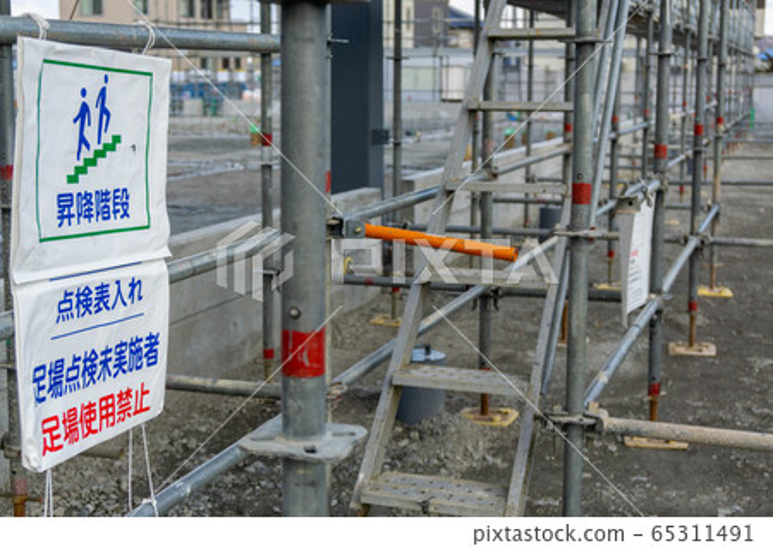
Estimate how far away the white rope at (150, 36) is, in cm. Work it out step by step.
Endpoints: (143, 19), (147, 53)
True span ≈ 9.6 cm
Span in the image = √((147 - 143)² + (53 - 19)²) = 34 px
Focal length ≈ 1060 px
Distance = focal length · true span / span in the image = 1060 · 9.6 / 34 = 299.3 cm
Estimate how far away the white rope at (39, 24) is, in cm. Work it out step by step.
Endpoints: (25, 12), (46, 39)
True span ≈ 8.1 cm
Span in the image = √((46 - 25)² + (39 - 12)²) = 34 px
Distance = focal length · true span / span in the image = 1060 · 8.1 / 34 = 252.5 cm
